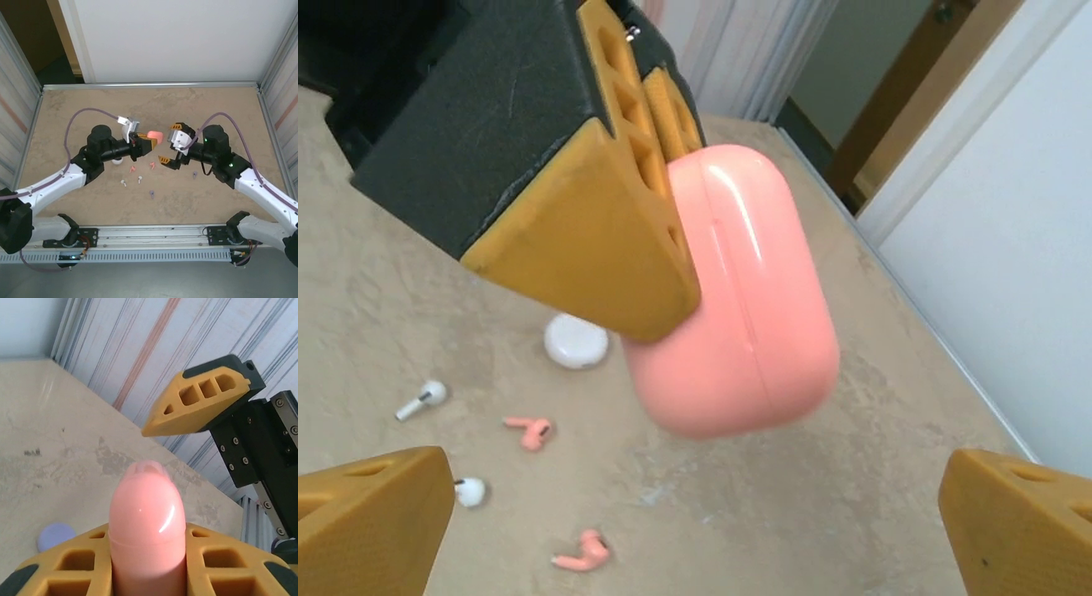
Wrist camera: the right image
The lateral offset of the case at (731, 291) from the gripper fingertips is 0.7 centimeters right.
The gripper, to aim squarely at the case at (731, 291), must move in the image up.
